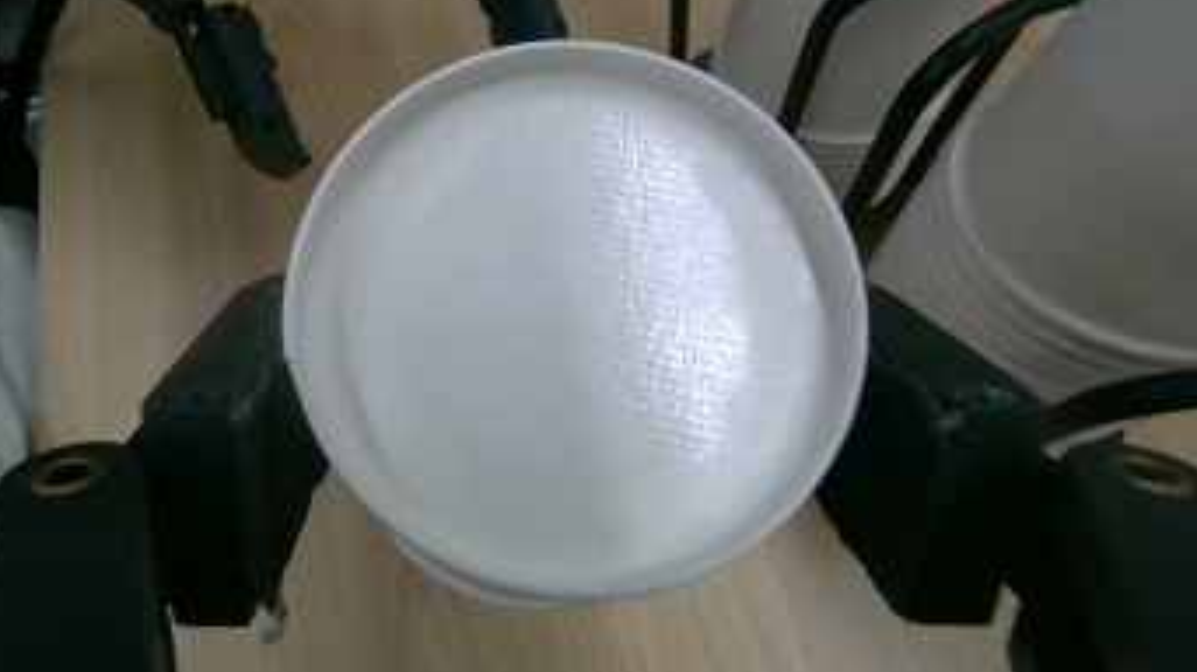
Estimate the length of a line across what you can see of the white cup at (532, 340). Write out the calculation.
Physical size ≈ 5.8 cm
Edge pixels: (322, 446), (829, 192)
Size in the image = √((829 - 322)² + (446 - 192)²) = 567 px
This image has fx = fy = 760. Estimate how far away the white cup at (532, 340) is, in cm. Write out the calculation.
Depth = focal length · physical size / size in the image = 760 · 5.8 / 567 = 7.8 cm
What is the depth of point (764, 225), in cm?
8.2
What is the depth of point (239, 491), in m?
0.07
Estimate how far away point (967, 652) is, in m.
0.22
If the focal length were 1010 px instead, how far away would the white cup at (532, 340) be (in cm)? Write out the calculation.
Depth = focal length · physical size / size in the image = 1010 · 5.8 / 567 = 10.3 cm
